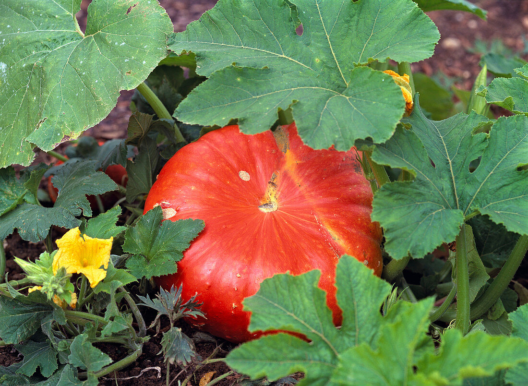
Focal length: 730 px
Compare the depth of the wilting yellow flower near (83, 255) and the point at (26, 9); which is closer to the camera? the wilting yellow flower near (83, 255)
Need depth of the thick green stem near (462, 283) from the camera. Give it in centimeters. about 108.6 cm
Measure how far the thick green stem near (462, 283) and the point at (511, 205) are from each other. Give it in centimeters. about 13.6 cm
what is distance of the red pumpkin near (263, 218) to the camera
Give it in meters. about 1.205 m
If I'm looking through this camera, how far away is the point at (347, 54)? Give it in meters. about 1.158 m
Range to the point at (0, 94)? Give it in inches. about 50.7 in
